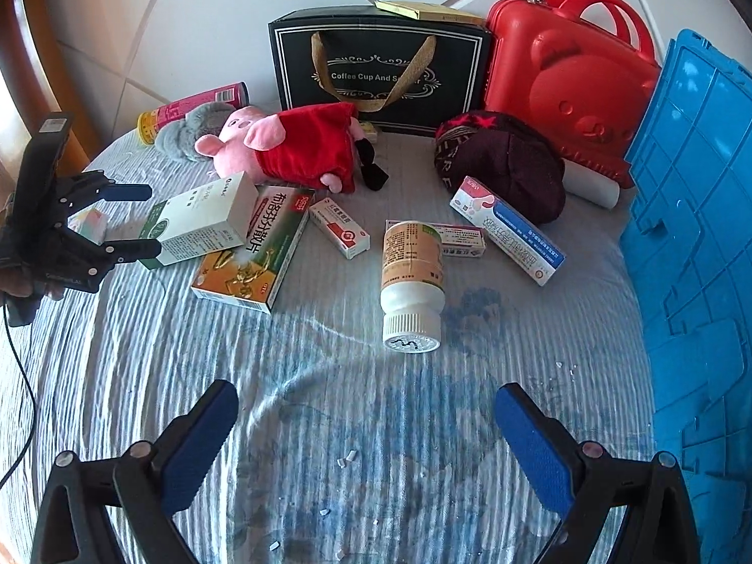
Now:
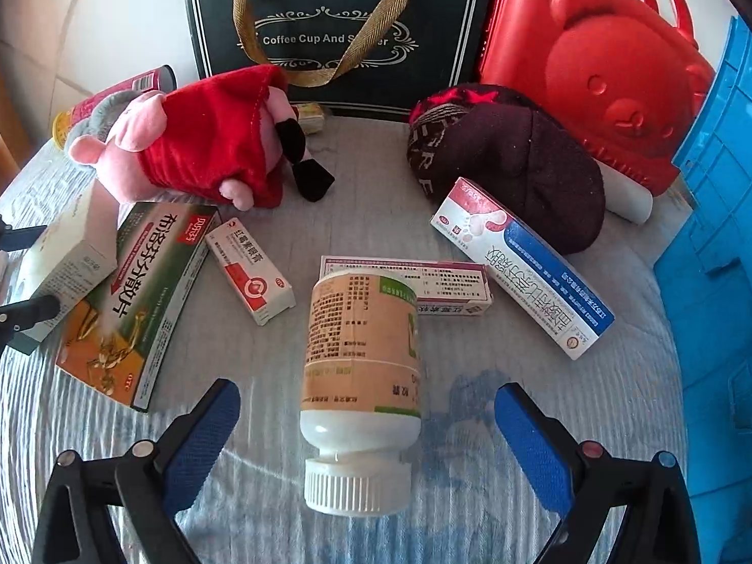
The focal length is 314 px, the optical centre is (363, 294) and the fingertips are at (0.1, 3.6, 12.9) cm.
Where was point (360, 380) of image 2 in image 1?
[415, 269]
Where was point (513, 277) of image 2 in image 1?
[499, 234]
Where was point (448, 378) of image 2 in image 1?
[460, 290]
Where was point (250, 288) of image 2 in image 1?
[344, 236]
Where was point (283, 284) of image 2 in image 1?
[365, 234]
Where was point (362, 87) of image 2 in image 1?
[401, 111]
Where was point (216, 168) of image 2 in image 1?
[321, 166]
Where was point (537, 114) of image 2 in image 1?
[513, 137]
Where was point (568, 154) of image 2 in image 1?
[534, 160]
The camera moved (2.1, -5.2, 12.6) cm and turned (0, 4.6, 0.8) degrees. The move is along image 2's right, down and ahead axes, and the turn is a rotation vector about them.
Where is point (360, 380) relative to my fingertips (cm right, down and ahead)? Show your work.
In image 1: (415, 269)
Lens distortion: small
Corrected for the turn = (415, 269) rotated by (0, -4.6, -0.8) degrees = (389, 269)
Disparity in y = 269 - 380 = -111 px
Pixels from centre = 269 - 294 = -25 px
Depth = (focal length * move down - pixels from centre * move ahead) / disparity = (314 * (-5.2) - (-25) * 12.6) / (-111) = (-1632.8 - (-315)) / (-111) = -1317.8 / (-111) = 11.9 cm
Right of the camera = (x - centre x) * depth / focal length = (360 - 363) * 11.9 / 314 = -0.1 cm
Down from the camera = (y - centre y) * depth / focal length = (380 - 294) * 11.9 / 314 = 3.3 cm
Offset = (right, down, depth) - fingertips = (-0.1, 3.3, 11.9) - (0.1, 3.6, 12.9) = (-0.2, -0.3, -1.0) cm
Between the fingers? yes
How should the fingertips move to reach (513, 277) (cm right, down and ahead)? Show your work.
In image 1: (499, 234)
Lens distortion: too large to triangulate
Estimated depth ~ 17.7 cm
Right of the camera ~ 9.2 cm
Down from the camera ~ -1.0 cm
Offset = (right, down, depth) - fingertips = (9.2, -1.0, 17.7) - (0.1, 3.6, 12.9) = (9.1, -4.6, 4.8) cm
Between the fingers? no
